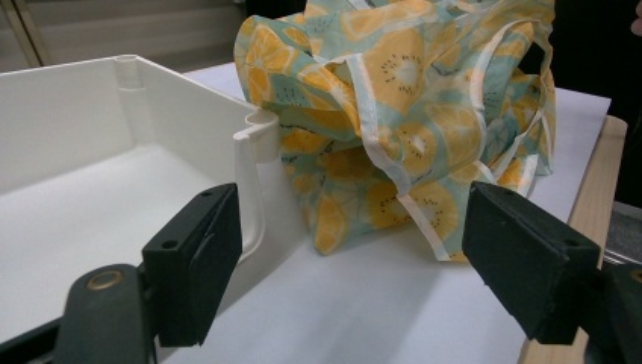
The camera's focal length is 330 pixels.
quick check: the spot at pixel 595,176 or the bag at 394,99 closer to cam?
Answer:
bag at 394,99
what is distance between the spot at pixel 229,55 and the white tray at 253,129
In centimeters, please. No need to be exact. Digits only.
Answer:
202
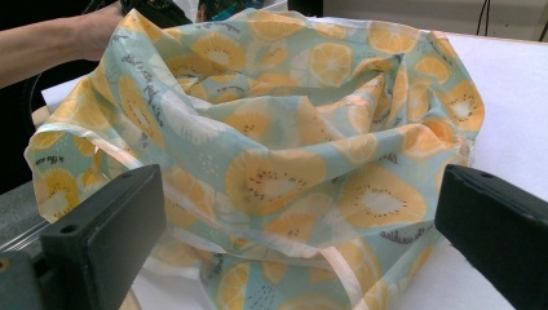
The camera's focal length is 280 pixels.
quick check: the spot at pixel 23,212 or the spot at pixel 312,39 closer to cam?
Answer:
spot at pixel 312,39
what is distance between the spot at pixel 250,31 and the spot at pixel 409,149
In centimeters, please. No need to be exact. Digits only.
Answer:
19
